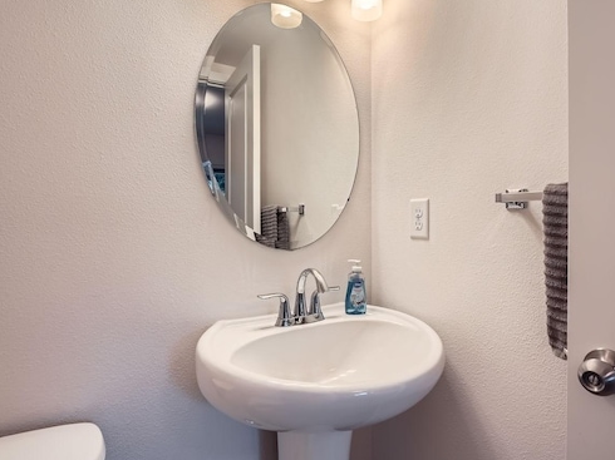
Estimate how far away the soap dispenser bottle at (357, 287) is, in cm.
116.7
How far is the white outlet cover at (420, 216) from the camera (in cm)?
111.8
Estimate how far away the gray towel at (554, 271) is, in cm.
69.4
